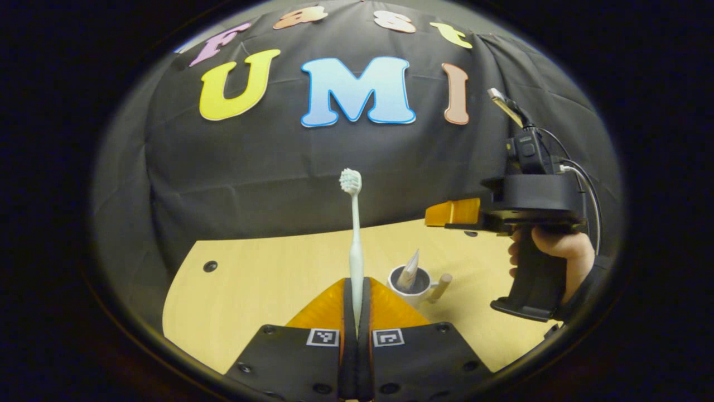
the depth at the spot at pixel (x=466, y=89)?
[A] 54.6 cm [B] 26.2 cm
[A] 54.6 cm

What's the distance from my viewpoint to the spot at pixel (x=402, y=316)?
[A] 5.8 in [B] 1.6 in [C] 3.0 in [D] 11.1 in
[C] 3.0 in

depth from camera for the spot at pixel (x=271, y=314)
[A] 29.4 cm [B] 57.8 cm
[A] 29.4 cm

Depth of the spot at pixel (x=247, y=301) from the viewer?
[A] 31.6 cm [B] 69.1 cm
[A] 31.6 cm

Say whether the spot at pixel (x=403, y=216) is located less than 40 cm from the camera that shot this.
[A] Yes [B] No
[B] No

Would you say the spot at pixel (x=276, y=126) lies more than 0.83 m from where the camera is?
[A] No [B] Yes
[A] No

